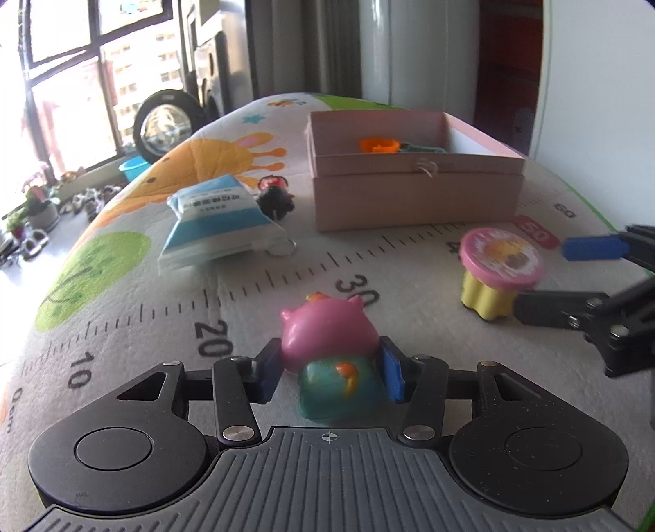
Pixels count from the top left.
Judging from the image, how far is the surface at [511, 215] from the surface at [373, 209] in millimeters? Roughly is fine. Don't use digits.

one hundred forty-seven millimetres

Give me the range from the camera to the pig toy. Answer in millimeters. Roughly is fine. Don't use digits. If something is missing from the image, reply "skip".

one hundred twenty-six millimetres

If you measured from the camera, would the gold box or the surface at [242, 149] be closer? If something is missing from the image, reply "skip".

skip

Estimate, in the real 3D scene, the distance from the surface at [464, 422] to the surface at [362, 118]. Answer in millimeters. Roughly is fine. Don't use digits.

three hundred seventy-two millimetres

